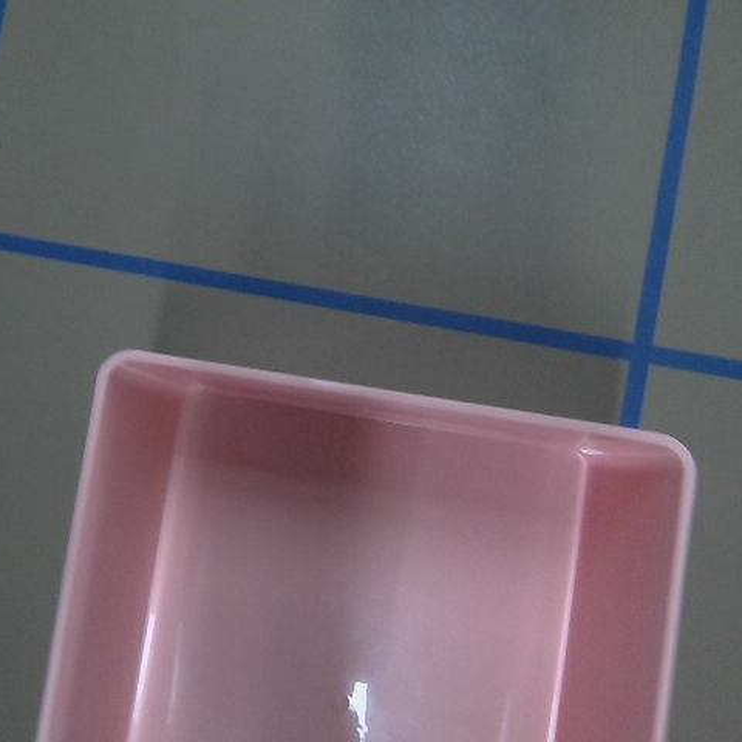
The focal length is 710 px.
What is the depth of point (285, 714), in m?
0.389
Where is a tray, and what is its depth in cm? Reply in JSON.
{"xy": [313, 560], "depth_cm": 39.4}
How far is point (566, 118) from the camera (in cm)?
39.9
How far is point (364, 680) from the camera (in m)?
0.387
